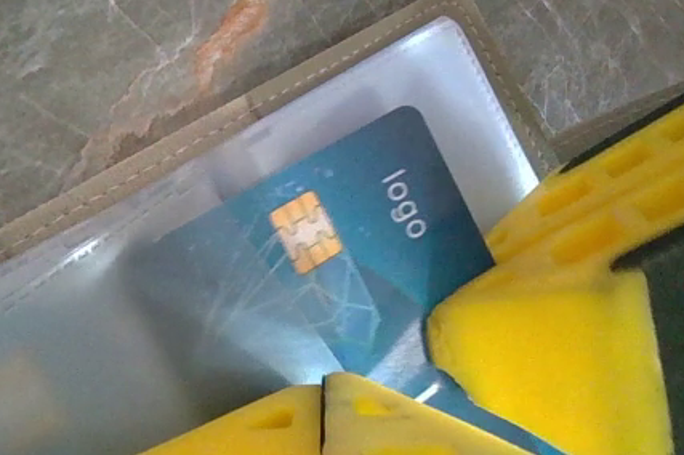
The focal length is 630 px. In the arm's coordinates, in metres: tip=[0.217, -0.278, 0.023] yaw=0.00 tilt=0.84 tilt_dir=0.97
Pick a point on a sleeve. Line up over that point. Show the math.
Sleeve: at (333, 257)
Where the gripper would land: (291, 400)
Gap right in the image ≈ 0.001 m
Gap up in the image ≈ 0.023 m
Image right, in the arm's axes = (cos(yaw), sin(yaw)) = (cos(0.00), sin(0.00)) = (1.000, 0.000)
Image up, in the arm's axes = (-sin(yaw), cos(yaw)) = (0.000, 1.000)
Move = gap right * image right + gap up * image up = 0.001 * (1.000, 0.000) + 0.023 * (0.000, 1.000) = (0.001, 0.023) m
Goal = tip + move = (0.217, -0.278) + (0.001, 0.023) = (0.218, -0.255) m
Length of the move = sqrt(0.001^2 + 0.023^2) = 0.023 m
Already lined up (within 0.02 m)? 0.023 >= 0.02, so no
